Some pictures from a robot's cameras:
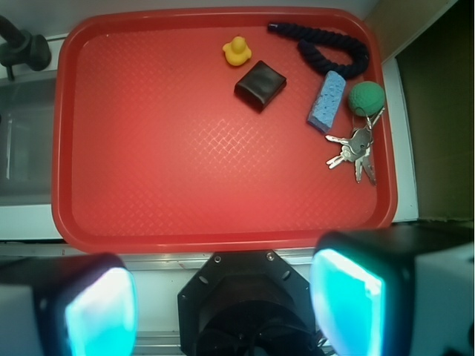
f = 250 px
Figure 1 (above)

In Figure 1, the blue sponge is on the right.
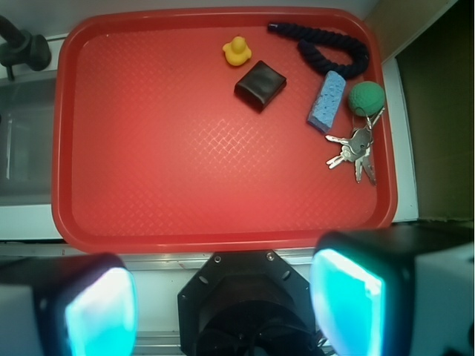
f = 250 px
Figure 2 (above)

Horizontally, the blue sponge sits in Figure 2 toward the right.
